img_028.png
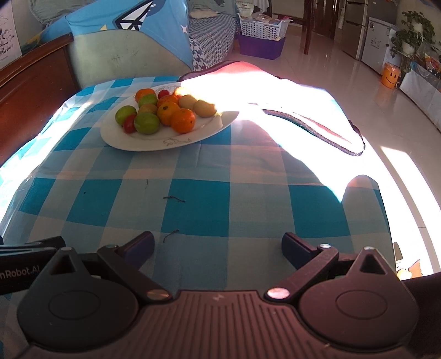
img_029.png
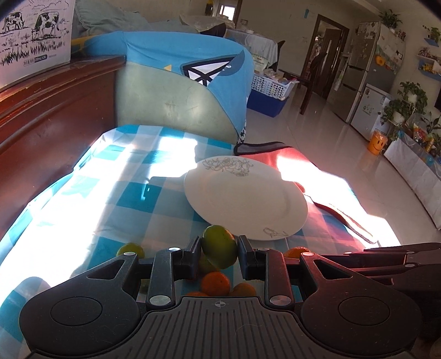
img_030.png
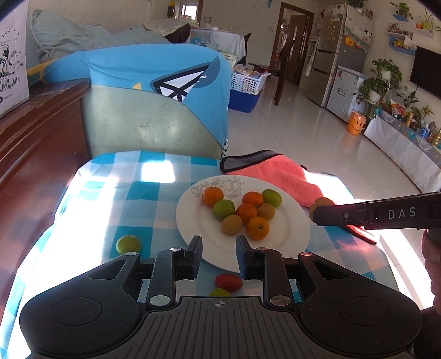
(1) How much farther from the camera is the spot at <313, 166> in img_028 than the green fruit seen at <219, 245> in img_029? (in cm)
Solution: 7.2 centimetres
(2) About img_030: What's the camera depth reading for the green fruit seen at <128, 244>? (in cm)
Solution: about 23.4 centimetres
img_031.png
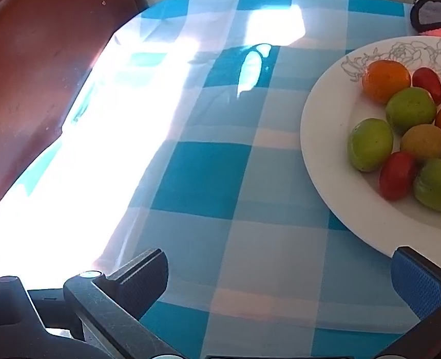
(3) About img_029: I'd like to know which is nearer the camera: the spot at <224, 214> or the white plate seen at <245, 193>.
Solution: the spot at <224, 214>
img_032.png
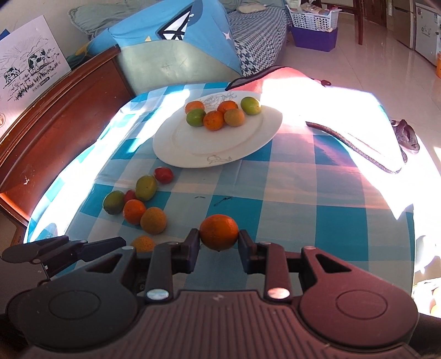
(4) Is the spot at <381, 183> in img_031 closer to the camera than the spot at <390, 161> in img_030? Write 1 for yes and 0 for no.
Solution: 1
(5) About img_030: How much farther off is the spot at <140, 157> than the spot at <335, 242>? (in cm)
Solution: about 10.8 centimetres
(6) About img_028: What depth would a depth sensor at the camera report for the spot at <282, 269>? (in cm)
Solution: about 14.3 centimetres
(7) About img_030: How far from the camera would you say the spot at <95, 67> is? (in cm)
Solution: about 29.4 centimetres
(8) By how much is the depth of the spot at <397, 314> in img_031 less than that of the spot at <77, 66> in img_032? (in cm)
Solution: 30.5 centimetres
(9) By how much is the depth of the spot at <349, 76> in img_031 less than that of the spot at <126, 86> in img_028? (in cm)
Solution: 13.2 centimetres
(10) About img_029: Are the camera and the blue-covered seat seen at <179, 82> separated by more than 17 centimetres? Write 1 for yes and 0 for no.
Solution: 1
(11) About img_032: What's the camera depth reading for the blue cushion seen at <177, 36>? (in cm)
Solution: about 36.6 centimetres
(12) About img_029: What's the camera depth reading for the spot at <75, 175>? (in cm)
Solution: about 29.8 centimetres
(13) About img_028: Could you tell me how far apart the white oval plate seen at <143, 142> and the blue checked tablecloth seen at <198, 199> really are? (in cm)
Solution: about 10.1 centimetres
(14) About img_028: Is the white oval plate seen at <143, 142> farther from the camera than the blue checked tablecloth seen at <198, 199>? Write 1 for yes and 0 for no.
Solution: 1
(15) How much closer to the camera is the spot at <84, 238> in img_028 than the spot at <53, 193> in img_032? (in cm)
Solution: 17.4 centimetres
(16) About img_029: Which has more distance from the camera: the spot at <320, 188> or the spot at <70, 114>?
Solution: the spot at <320, 188>
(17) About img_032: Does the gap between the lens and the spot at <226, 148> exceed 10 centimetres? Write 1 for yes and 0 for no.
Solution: 1
